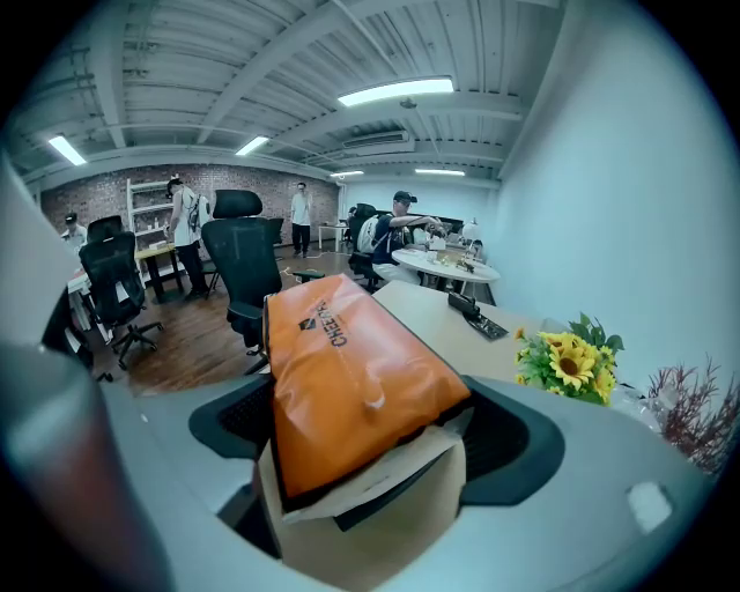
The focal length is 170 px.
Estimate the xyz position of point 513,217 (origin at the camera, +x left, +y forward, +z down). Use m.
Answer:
(-2.421, 2.264, -1.241)

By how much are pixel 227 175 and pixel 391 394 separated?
226.14 inches

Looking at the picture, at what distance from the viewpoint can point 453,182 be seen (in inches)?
168.80

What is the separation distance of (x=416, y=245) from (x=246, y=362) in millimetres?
2065

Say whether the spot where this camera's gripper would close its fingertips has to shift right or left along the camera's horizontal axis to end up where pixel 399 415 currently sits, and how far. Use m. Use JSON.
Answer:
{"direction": "right", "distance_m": 0.019}

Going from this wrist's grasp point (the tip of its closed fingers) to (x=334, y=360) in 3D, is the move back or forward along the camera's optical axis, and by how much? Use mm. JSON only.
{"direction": "back", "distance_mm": 28}

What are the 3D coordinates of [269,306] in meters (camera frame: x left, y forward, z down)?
(0.068, 0.110, 0.010)

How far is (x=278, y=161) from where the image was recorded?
4049 millimetres

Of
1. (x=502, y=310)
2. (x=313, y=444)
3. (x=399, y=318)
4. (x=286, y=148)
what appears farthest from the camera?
(x=286, y=148)

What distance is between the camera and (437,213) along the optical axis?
16.597 feet

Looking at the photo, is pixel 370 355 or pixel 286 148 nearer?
pixel 370 355

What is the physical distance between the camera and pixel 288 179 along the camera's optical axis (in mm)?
4788

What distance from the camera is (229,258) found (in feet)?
2.695

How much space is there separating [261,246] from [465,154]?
14.552 ft

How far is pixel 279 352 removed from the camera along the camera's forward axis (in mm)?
86

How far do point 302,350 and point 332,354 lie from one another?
0.017 metres

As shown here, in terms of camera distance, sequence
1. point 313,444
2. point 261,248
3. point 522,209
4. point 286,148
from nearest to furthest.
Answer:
point 313,444
point 261,248
point 522,209
point 286,148

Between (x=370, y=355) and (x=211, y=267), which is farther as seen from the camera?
(x=211, y=267)

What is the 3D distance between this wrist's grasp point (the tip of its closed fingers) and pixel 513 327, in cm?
68.0

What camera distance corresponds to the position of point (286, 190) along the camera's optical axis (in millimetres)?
4849

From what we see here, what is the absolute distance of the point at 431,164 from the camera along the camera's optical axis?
451.4 cm

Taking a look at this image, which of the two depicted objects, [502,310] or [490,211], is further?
[490,211]

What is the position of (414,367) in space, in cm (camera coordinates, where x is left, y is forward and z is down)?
(-2.0, 7.2, 3.3)

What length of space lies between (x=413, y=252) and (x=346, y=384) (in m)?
1.765

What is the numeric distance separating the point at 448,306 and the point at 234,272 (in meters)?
1.120

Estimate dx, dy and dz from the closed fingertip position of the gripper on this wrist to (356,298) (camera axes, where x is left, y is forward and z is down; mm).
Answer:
(1, 6, -49)

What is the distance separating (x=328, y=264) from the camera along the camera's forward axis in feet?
13.038
